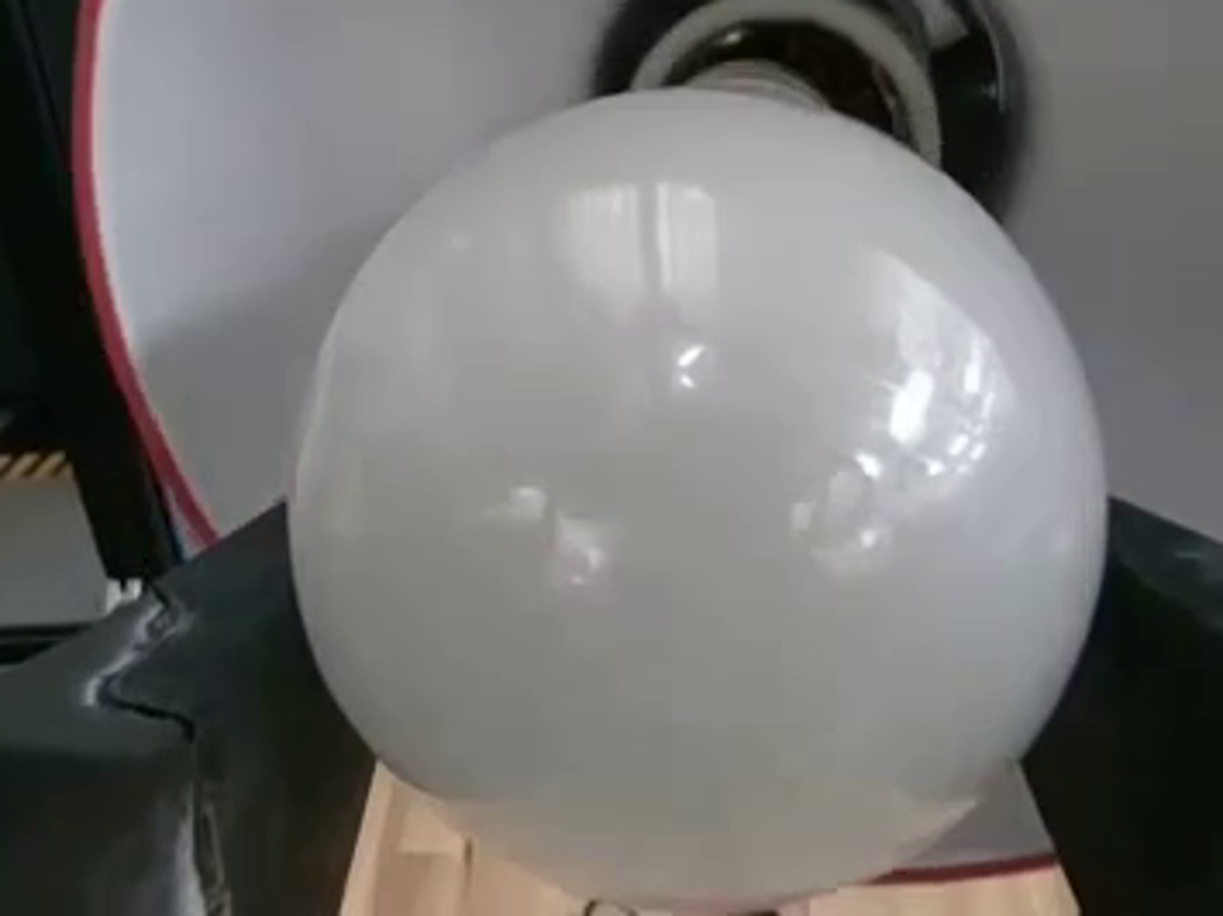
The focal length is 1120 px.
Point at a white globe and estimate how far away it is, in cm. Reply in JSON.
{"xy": [704, 466], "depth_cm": 6.8}
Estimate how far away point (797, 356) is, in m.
0.07
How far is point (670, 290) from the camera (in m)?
0.07
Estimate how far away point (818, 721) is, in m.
0.07
